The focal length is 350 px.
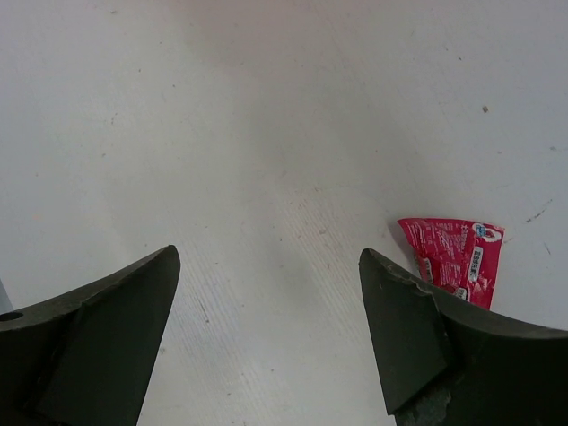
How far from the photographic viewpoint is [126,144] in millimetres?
333

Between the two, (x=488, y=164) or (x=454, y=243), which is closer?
(x=454, y=243)

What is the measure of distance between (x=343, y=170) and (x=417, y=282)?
0.764 feet

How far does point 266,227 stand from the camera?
1.066 feet

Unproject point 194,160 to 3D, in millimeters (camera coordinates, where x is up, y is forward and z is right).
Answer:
(49, 332, -85)

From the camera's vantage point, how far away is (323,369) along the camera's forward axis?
31.1cm

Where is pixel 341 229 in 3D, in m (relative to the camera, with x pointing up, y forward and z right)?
(-0.015, 0.325, 0.053)

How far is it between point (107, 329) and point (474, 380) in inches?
3.30

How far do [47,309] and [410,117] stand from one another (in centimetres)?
33.1

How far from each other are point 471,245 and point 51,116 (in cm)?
41.3

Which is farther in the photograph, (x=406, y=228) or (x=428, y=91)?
(x=428, y=91)

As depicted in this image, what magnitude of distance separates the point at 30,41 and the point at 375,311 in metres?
0.411

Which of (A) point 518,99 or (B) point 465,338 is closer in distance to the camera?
(B) point 465,338

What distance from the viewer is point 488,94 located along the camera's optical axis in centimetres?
33.9

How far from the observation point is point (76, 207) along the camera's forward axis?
1.073 ft

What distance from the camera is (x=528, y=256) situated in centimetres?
32.2

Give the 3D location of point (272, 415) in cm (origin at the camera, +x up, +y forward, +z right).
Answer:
(-18.0, 30.7, -1.0)

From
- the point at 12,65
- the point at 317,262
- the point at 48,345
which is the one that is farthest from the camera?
the point at 12,65

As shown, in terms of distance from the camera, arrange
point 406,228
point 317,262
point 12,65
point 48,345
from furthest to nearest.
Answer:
1. point 12,65
2. point 317,262
3. point 406,228
4. point 48,345

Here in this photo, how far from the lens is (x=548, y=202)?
0.328 metres

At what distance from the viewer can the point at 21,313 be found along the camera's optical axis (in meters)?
0.078

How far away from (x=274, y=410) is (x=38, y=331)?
290 millimetres

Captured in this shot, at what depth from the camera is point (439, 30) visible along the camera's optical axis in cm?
34.6
